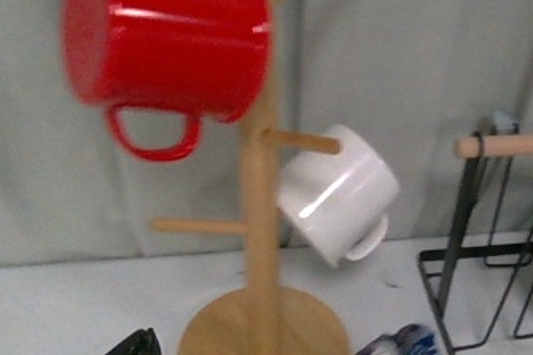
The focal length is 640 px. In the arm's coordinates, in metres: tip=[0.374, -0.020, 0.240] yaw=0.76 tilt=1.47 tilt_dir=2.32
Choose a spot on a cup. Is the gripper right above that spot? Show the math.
Cup: at (336, 199)
Where the gripper would land: below the picture
Gap right in the picture ≈ -0.005 m
Gap up in the picture ≈ 0.238 m
Picture right, in the arm's axes = (cos(yaw), sin(yaw)) = (cos(0.76), sin(0.76)) = (0.725, 0.689)
Picture up, in the arm's axes = (-sin(yaw), cos(yaw)) = (-0.689, 0.725)
Move = gap right × picture right + gap up × picture up = -0.005 × (0.725, 0.689) + 0.238 × (-0.689, 0.725) = (-0.168, 0.169) m
Goal = tip + move = (0.374, -0.020) + (-0.168, 0.169) = (0.206, 0.149) m
Distance to move = √((-0.168)² + 0.169²) = 0.238 m
Lined up (within 0.02 m)? 0.238 ≥ 0.02, so no
